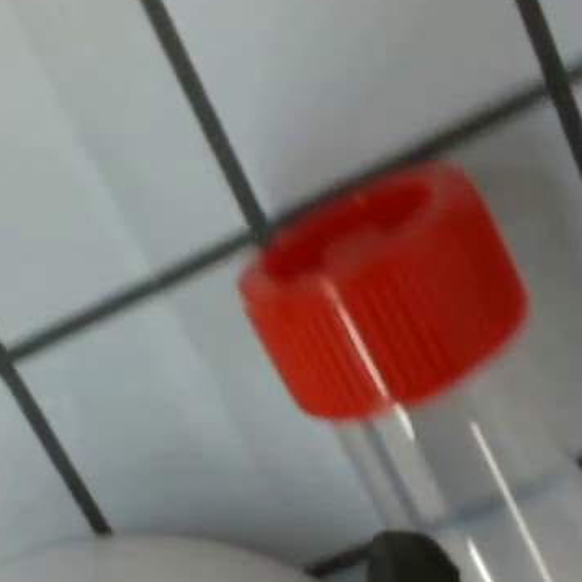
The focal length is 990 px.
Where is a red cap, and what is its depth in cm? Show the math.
Position in the image: (389, 293)
Endpoints: (269, 353), (500, 238)
Apparent size = sqrt((500 - 269)^2 + (353 - 238)^2) = 258 px
Physical size ≈ 2.9 cm
Distance from the camera = focal length * physical size / apparent size = 990 * 2.9 / 258 = 11.1 cm
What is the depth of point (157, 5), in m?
0.124
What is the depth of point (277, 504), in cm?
14.5
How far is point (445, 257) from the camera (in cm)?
10.8
